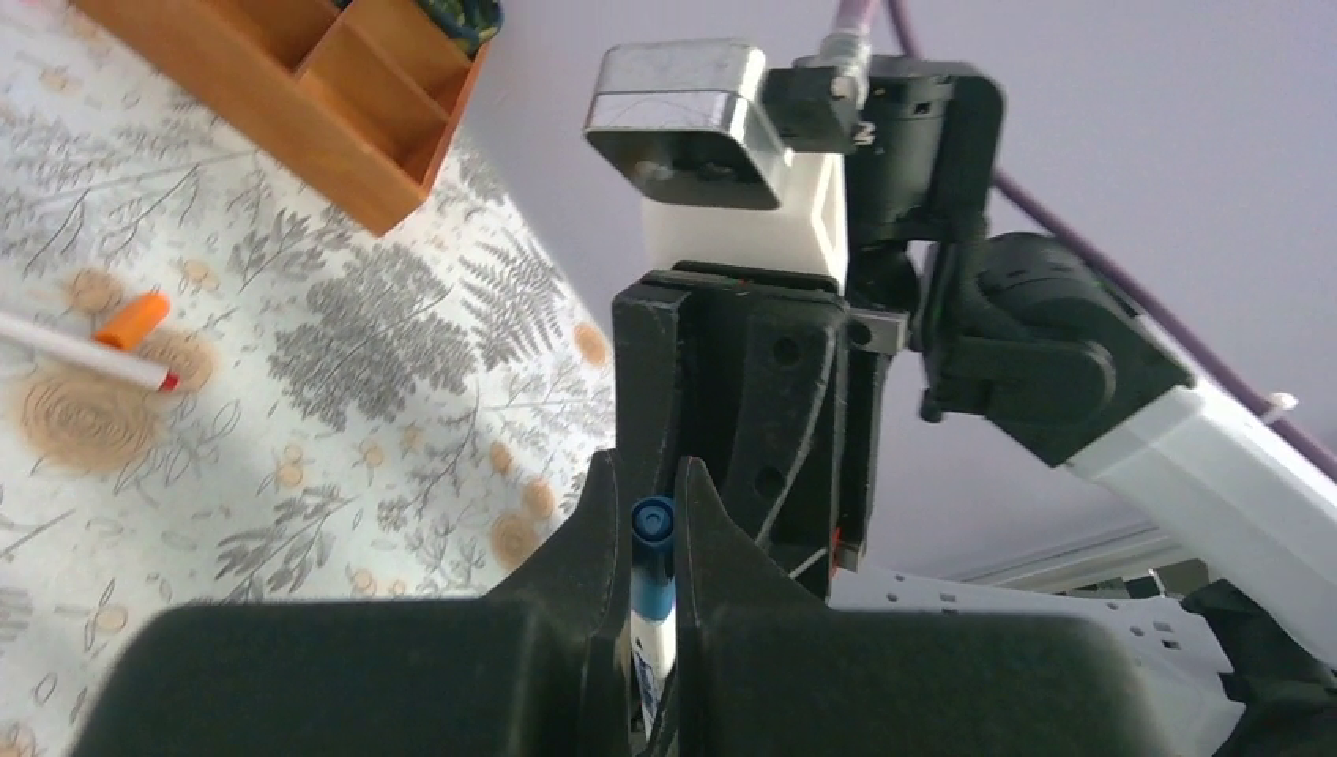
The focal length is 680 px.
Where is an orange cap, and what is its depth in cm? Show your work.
Location: (131, 324)
Endpoints: (109, 345), (162, 296)
Apparent span = √((162 − 109)² + (345 − 296)²) = 72 px
Actual span ≈ 2.9 cm
Distance = focal length × actual span / apparent span = 680 × 2.9 / 72 = 27.4 cm
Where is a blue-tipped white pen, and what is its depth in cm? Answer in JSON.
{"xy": [651, 513], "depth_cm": 11.8}
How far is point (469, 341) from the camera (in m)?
0.46
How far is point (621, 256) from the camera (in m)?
0.64
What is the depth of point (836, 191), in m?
0.18
